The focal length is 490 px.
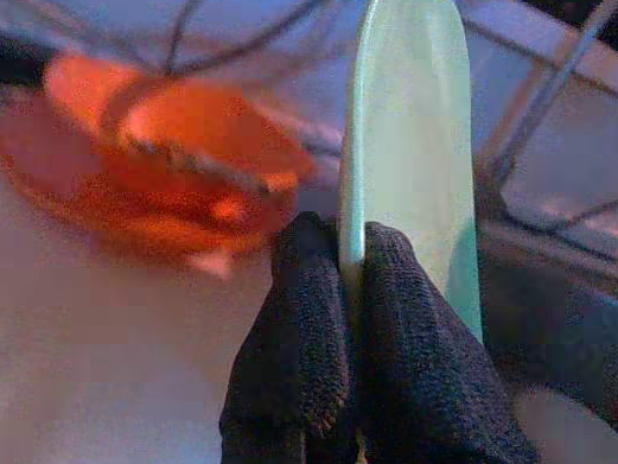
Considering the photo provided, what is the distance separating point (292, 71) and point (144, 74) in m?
0.166

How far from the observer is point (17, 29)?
0.430 metres

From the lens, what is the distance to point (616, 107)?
0.560m

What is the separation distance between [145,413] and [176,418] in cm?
1.3

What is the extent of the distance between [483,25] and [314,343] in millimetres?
509

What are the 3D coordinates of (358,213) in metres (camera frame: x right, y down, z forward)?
(0.009, -0.003, 0.083)

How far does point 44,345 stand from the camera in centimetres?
20.4

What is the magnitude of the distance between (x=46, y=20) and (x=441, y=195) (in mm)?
418

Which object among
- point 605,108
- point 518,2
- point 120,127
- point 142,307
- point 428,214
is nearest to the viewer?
point 428,214

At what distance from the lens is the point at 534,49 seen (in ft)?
1.640

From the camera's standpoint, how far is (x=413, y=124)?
175mm

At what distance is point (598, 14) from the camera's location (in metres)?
0.451

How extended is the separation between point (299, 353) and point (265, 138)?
13.63 inches

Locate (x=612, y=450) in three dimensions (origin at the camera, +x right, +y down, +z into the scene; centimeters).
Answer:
(33.4, 24.0, 53.9)

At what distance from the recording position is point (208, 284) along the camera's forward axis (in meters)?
0.286

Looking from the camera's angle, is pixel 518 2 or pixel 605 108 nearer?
pixel 518 2

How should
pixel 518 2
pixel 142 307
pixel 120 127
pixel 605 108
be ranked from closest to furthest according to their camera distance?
pixel 142 307 < pixel 120 127 < pixel 518 2 < pixel 605 108

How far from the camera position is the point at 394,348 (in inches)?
2.58

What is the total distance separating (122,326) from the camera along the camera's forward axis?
0.230m

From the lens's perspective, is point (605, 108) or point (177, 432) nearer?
point (177, 432)

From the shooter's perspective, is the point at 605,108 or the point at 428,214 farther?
the point at 605,108

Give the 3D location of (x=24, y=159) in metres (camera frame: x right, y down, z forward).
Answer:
(-0.176, -0.045, 0.289)

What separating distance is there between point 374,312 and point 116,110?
0.340 metres
